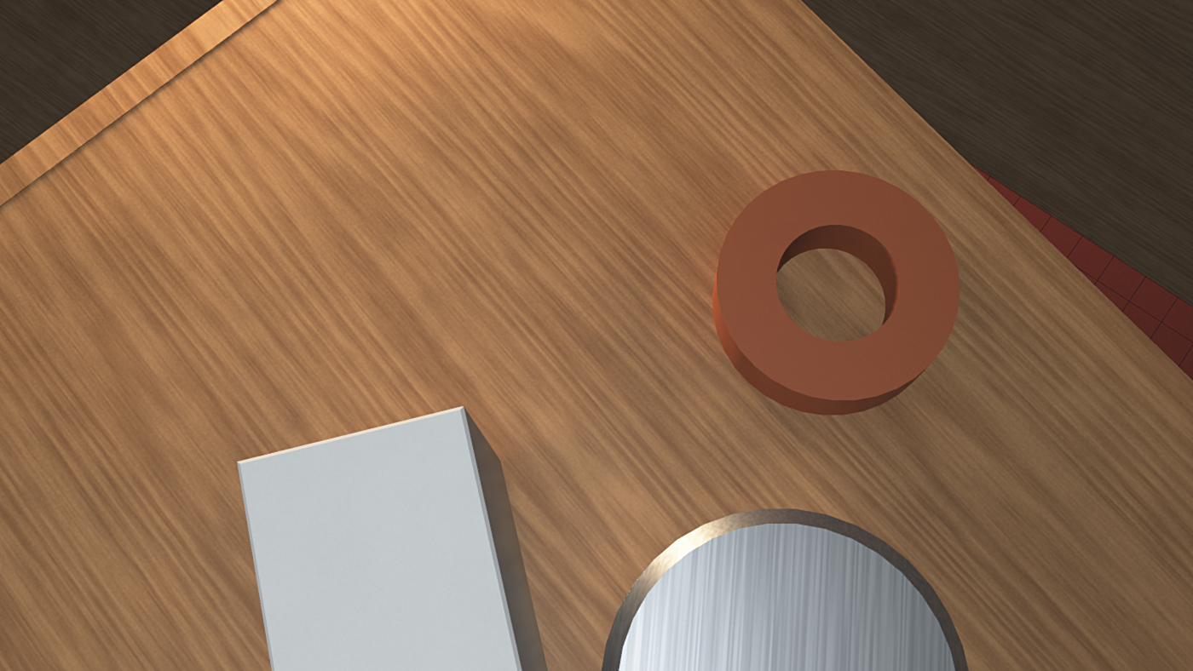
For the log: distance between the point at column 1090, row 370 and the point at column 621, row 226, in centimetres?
13.3 centimeters
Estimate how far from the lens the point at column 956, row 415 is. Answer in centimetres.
32.6 centimeters
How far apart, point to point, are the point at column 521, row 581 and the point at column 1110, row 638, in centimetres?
15.0 centimeters
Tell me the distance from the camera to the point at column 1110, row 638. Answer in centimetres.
30.9 centimeters
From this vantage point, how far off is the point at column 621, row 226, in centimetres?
34.3 centimeters
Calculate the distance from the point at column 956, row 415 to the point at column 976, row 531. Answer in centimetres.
3.1 centimeters
